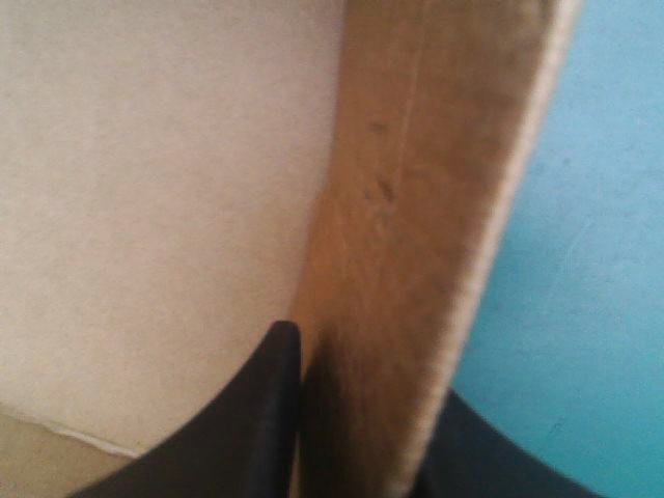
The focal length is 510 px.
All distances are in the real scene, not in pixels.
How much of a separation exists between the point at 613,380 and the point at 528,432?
3.1 cm

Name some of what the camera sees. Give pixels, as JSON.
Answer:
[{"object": "wall", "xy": [437, 157]}]

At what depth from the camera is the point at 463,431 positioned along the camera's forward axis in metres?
0.076

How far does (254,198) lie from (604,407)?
12.8 centimetres

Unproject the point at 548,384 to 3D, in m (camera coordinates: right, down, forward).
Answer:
(0.070, 0.051, 0.166)

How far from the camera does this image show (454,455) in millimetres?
69

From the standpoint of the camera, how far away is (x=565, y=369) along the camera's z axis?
0.164m

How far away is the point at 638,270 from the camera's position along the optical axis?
154 mm

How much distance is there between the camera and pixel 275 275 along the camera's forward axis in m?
0.159

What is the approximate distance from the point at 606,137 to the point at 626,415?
8.8cm

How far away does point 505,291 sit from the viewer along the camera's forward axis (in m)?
0.162

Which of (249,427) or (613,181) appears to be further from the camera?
(613,181)

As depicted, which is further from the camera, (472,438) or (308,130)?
(308,130)

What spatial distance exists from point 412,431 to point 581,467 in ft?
0.429

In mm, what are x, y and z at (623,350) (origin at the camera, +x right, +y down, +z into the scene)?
(90, 39, 160)

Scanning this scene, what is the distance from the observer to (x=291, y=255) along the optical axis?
157 millimetres

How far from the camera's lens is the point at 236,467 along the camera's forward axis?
6.5 centimetres

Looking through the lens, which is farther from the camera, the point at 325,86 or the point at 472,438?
the point at 325,86
